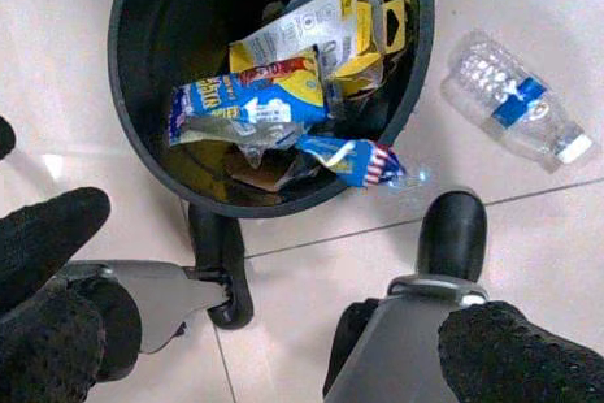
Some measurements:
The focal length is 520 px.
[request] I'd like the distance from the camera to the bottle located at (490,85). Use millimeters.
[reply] Depth: 539 millimeters.
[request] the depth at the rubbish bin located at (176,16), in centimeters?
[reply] 49.0 centimeters or so.
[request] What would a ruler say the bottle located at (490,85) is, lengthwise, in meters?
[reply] It measures roughly 0.162 meters.
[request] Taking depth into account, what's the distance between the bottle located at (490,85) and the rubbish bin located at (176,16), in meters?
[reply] Close to 0.329 meters.
